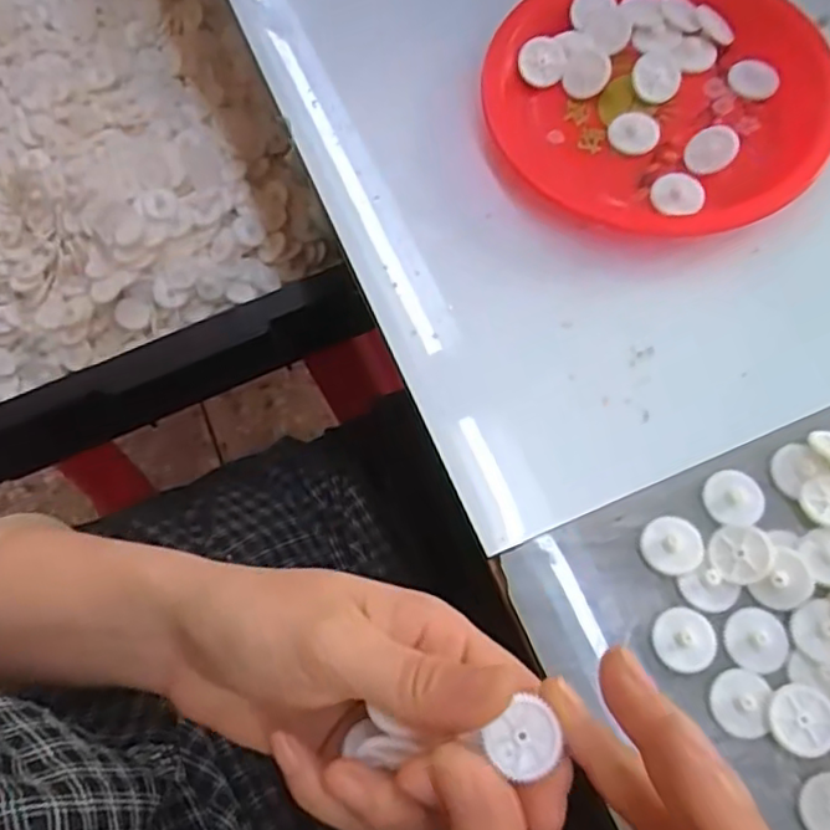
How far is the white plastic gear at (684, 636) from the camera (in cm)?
26.4
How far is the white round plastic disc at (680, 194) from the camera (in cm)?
33.2
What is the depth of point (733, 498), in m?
0.278
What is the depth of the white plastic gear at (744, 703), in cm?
25.5
